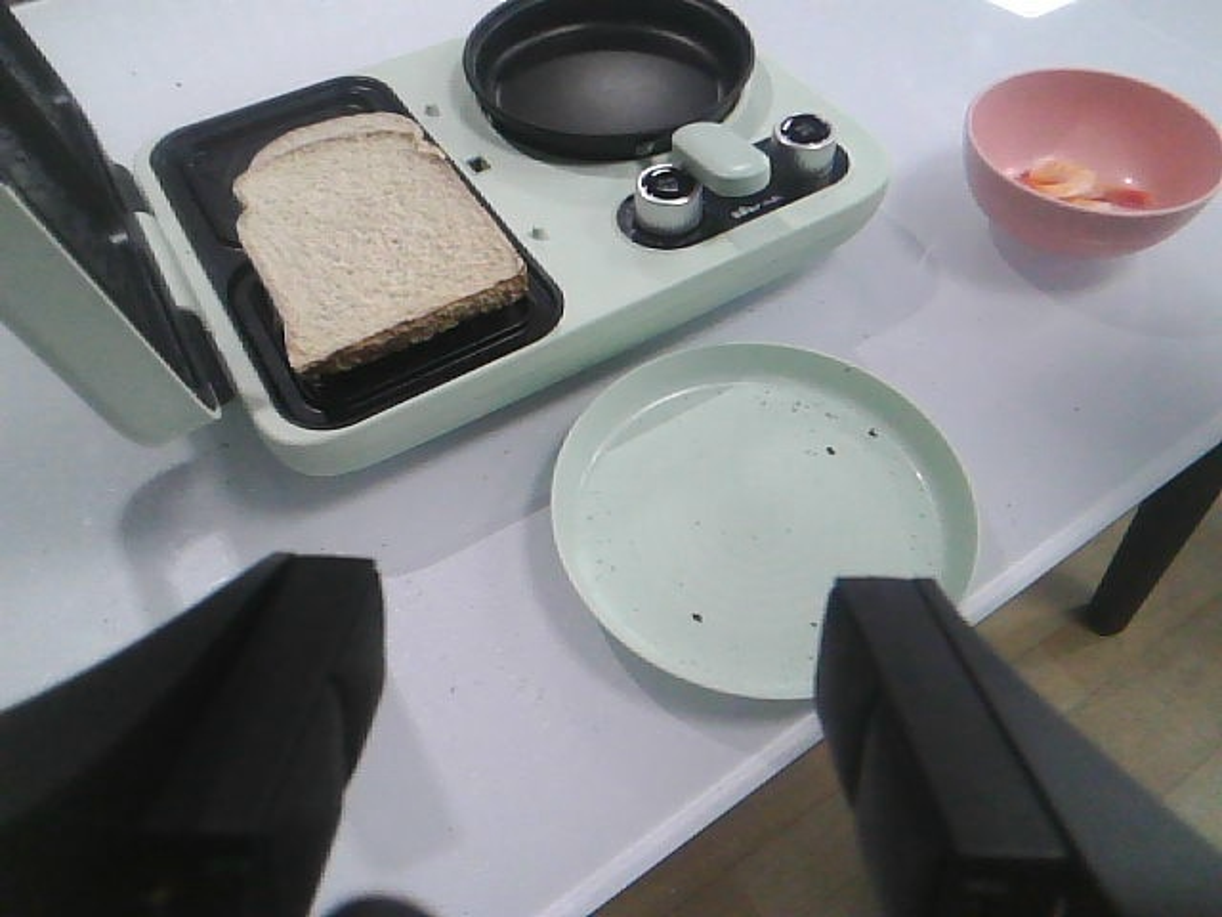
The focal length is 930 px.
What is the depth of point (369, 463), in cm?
41.8
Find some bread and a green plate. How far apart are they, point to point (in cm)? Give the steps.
Bread: at (371, 247), depth ≈ 42.4 cm
Green plate: at (739, 476), depth ≈ 44.2 cm
Offset across the image ≈ 19.9 cm
Depth offset = 44.2 − 42.4 = 1.8 cm
Total distance = √(offset across the image² + depth offset²) = √(19.9² + 1.8²) = 20.0 cm
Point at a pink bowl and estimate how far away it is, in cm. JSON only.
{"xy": [1110, 123], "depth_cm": 55.5}
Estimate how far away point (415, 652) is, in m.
0.396
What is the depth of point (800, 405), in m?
0.468
